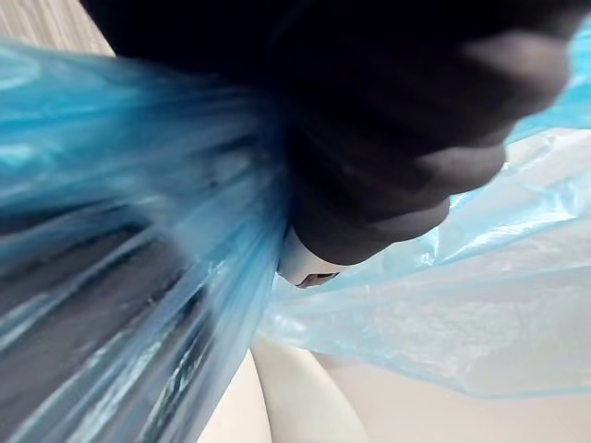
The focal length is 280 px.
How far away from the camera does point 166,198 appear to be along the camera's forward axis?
8.4cm

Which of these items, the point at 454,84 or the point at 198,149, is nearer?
the point at 454,84

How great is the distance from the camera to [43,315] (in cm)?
7.0

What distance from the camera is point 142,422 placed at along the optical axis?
8.6cm

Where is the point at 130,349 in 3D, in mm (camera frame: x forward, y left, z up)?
(82, 51, -35)

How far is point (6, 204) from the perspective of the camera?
0.244 feet

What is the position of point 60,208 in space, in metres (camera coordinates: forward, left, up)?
(0.079, 0.069, 0.006)

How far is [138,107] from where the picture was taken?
75 millimetres

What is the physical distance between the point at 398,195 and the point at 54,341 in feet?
0.312

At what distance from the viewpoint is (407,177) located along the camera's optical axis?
64mm

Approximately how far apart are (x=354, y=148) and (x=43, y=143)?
0.091 metres

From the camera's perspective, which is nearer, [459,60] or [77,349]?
[459,60]

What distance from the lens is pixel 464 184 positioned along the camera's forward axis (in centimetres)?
6.6

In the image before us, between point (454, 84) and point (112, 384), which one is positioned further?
point (112, 384)

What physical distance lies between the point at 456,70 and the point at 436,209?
3.8 centimetres

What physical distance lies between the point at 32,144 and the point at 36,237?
31mm

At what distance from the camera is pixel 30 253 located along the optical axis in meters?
0.071
